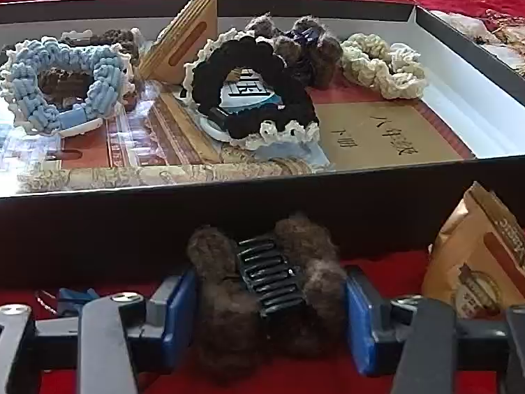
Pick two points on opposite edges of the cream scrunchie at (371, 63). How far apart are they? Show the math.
Real size ~ 5.5 cm
Edges: (343, 54), (426, 81)
Size in pixels = sqrt((426 - 343)**2 + (81 - 54)**2) = 87 px
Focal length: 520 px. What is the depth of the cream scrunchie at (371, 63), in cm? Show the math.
Depth = focal length * real size / size in pixels = 520 * 5.5 / 87 = 32.9 cm
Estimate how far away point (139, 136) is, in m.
0.252
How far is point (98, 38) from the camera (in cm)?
31.2
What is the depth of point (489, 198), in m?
0.167
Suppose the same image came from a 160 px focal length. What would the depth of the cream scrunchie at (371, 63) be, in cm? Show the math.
Depth = focal length * real size / size in pixels = 160 * 5.5 / 87 = 10.1 cm
